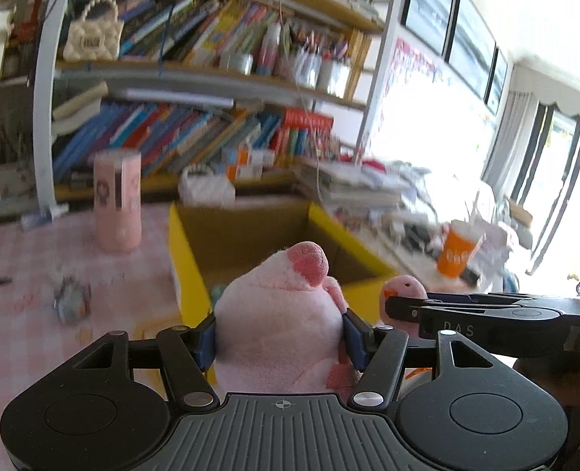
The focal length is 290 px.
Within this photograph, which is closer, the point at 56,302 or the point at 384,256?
the point at 56,302

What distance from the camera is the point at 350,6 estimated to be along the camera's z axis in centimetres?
66.1

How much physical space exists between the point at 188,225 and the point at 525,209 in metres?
3.706

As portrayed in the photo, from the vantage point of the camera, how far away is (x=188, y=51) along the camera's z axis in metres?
0.574

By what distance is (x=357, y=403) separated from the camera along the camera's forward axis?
2.27 inches

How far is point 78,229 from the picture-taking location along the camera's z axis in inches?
18.18

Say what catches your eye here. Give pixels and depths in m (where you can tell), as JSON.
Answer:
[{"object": "open yellow cardboard box", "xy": [189, 264], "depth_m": 0.284}, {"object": "pink checked tablecloth", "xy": [23, 319]}, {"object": "large pale pink plush toy", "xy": [279, 319], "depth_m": 0.113}, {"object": "small grey toy", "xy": [72, 299], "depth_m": 0.279}, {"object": "bookshelf", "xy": [189, 132], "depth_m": 0.689}, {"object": "pink cylinder", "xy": [116, 202], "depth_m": 0.392}]

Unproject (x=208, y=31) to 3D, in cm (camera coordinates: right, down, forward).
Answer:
(-19.9, -51.1, 57.3)

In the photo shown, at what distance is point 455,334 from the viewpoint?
3.40 inches

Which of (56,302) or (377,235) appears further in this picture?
(377,235)

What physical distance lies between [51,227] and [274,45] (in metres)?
0.697

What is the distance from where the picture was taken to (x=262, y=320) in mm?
113

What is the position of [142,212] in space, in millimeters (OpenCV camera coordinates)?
(-326, -53, 582)

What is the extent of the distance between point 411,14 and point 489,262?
4.325ft

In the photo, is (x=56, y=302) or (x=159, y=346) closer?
(x=159, y=346)

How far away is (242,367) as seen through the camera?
10.8 cm

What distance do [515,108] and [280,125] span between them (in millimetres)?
3531

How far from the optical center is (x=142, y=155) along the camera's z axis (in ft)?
2.095
